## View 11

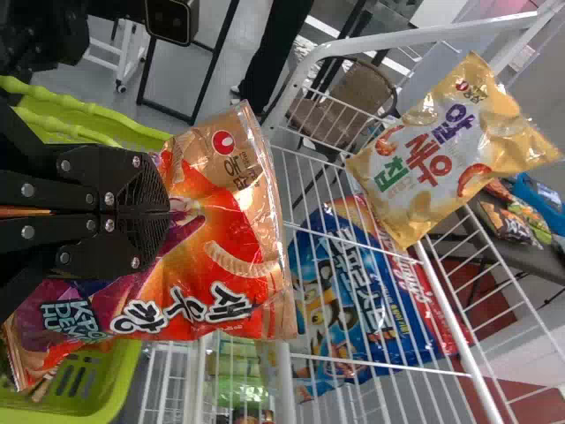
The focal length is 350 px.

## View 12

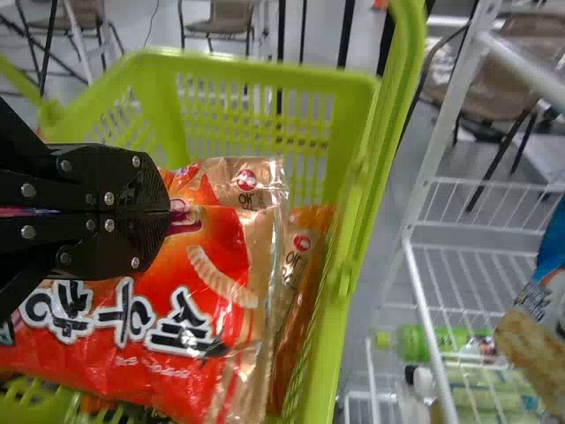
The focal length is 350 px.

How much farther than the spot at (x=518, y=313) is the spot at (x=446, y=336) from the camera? 245 millimeters
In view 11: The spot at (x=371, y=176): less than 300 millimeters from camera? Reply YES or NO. NO
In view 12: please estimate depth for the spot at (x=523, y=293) 379 millimeters
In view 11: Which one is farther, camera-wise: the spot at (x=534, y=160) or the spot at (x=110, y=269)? the spot at (x=534, y=160)
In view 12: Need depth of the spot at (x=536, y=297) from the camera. 356 millimeters
